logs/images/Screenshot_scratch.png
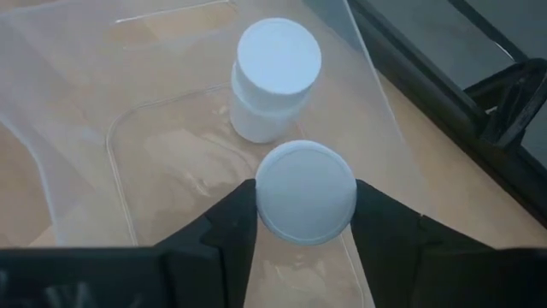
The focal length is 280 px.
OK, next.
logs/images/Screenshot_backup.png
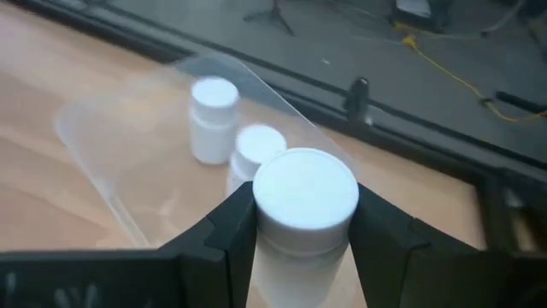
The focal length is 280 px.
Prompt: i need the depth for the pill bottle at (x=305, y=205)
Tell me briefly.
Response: Approximately 3.4 inches.

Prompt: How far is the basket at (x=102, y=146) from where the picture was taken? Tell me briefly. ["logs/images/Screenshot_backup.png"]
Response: I'd say 9.9 inches.

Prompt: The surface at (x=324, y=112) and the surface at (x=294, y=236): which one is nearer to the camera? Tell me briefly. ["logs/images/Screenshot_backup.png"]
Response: Going with the surface at (x=294, y=236).

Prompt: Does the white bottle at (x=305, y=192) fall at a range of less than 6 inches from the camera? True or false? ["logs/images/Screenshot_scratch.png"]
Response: True.

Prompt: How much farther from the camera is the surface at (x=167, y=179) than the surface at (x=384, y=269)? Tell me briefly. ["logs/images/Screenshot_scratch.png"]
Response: About 3.7 inches further away.

